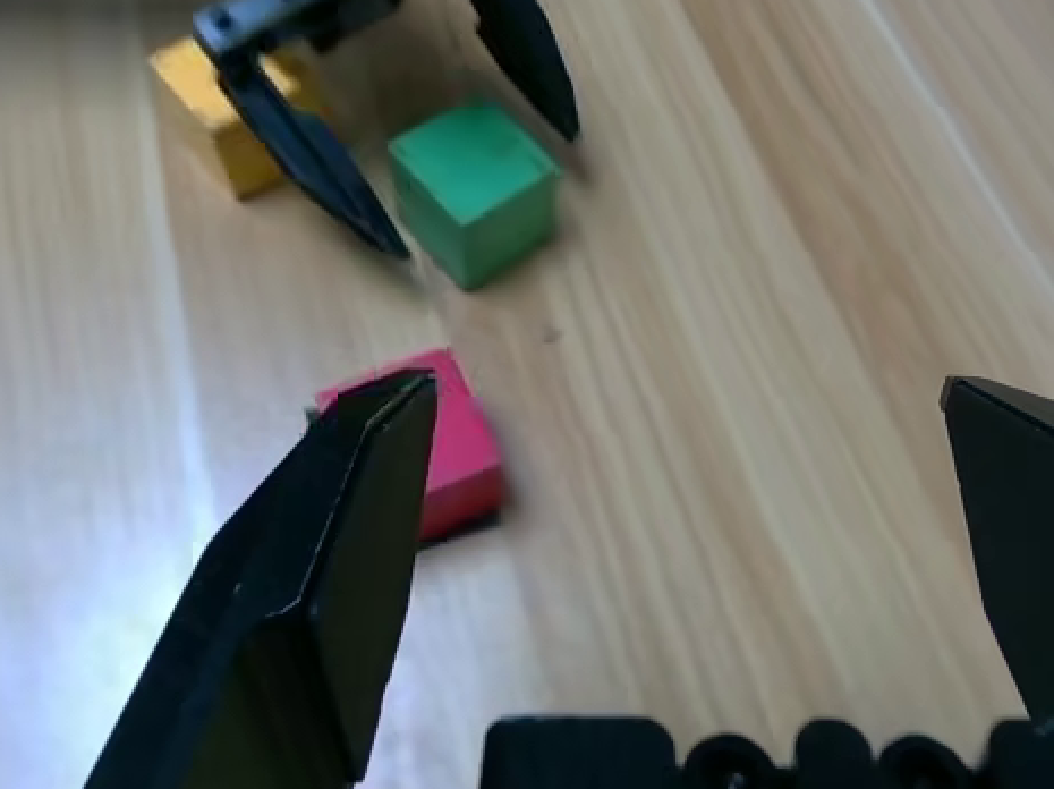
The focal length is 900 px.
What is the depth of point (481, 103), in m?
0.31
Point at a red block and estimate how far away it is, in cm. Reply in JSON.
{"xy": [463, 474], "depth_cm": 25.0}
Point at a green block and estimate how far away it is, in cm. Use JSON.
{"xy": [474, 180], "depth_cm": 29.2}
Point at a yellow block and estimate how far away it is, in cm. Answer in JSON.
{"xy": [202, 116], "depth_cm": 29.5}
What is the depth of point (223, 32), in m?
0.27
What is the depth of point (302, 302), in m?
0.30
